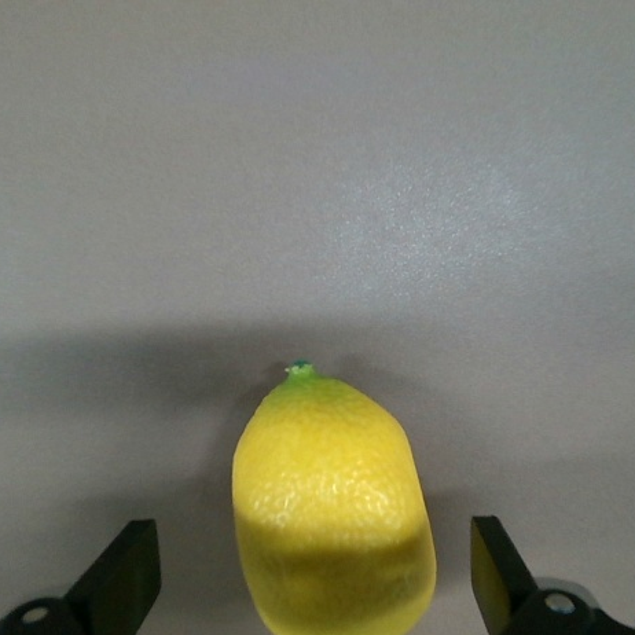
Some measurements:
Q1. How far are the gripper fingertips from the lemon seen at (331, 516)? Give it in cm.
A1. 3.1 centimetres

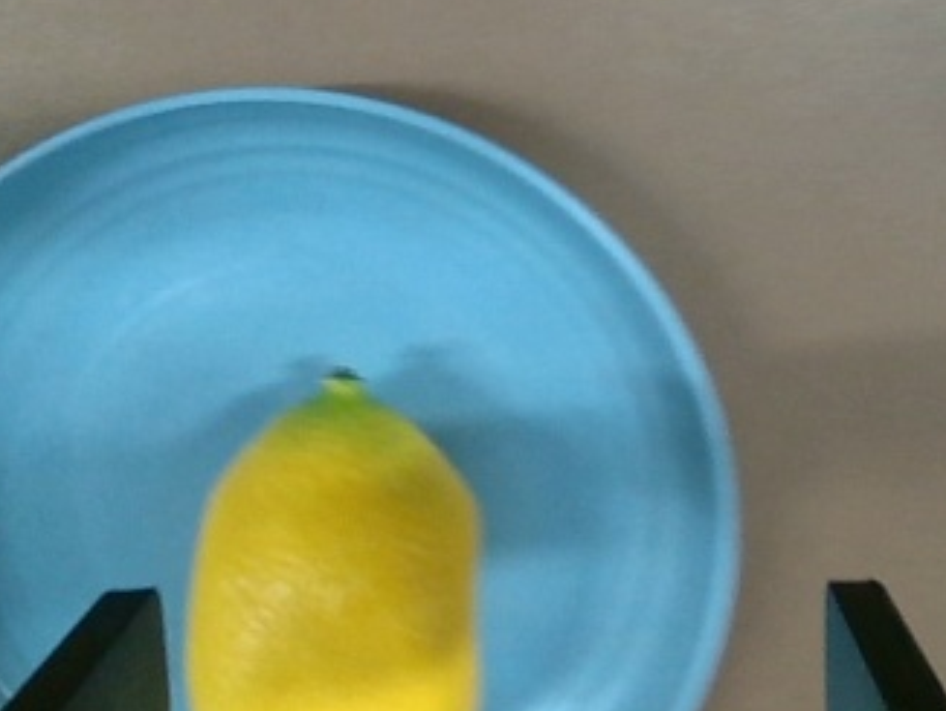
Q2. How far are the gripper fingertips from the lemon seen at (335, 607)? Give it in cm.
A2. 5.8 centimetres

